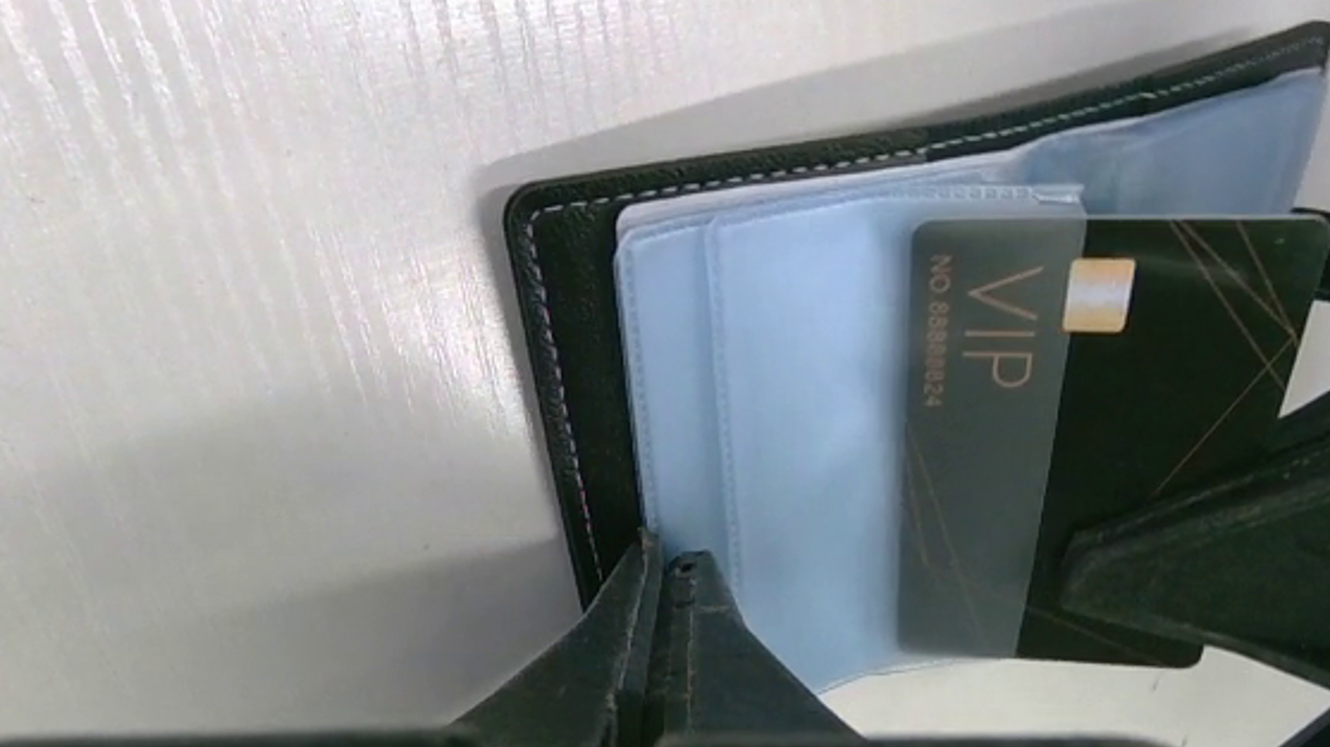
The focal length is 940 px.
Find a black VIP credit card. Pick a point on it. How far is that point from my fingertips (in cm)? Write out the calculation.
Where the fingertips would meet: at (680, 571), depth ~ 14.9 cm
Black VIP credit card: at (1104, 363), depth ~ 13.6 cm
Forward = object depth - fingertip depth = 13.6 - 14.9 = -1.3 cm
Right of the fingertips ~ 6.2 cm
Down from the fingertips ~ -3.2 cm
Total distance = sqrt(forward**2 + right**2 + down**2) = sqrt((-1.3)**2 + 6.2**2 + (-3.2)**2) = 7.1 cm
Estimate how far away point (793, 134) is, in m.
0.142
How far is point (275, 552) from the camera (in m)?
0.123
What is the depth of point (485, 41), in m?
0.116
